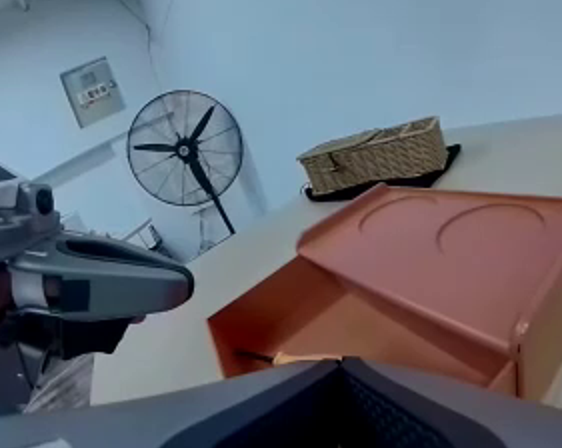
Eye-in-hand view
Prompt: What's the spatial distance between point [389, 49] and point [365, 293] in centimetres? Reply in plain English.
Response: Around 86.4 cm, point to point.

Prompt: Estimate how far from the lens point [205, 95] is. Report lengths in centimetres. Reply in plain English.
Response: The depth is 200.8 cm.

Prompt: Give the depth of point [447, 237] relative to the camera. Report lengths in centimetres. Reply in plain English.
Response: Point [447, 237] sits about 21.2 cm away.

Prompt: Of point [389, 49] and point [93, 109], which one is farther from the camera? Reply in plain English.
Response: The more distant is point [93, 109].

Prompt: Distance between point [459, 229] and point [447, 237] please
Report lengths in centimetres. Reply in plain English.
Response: Estimated: 1.4 cm.

